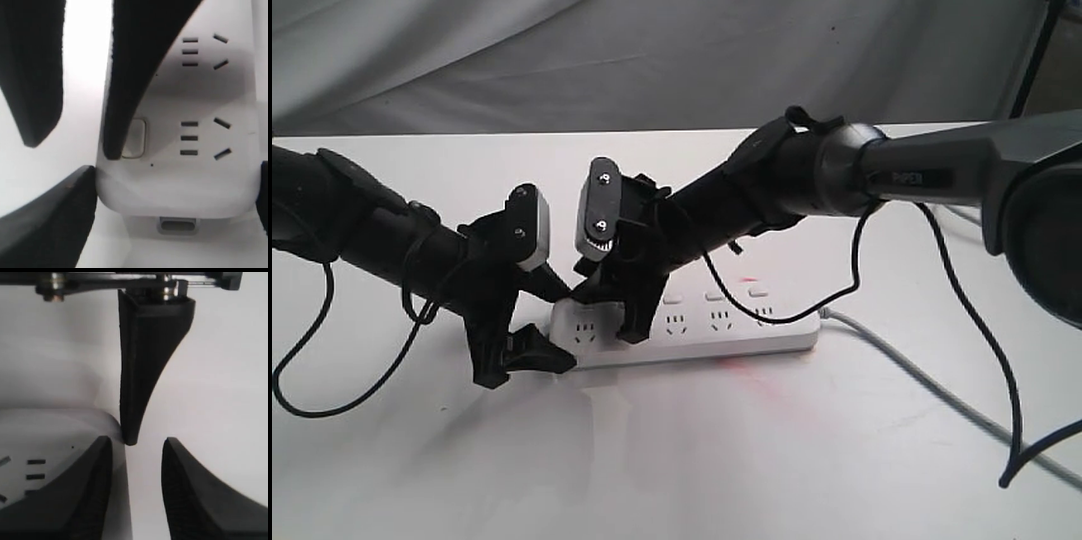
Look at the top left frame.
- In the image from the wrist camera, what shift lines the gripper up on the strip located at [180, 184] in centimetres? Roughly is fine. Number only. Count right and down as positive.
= 0, -1
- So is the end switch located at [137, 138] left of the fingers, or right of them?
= left
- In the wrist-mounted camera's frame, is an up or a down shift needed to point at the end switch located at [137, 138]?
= up
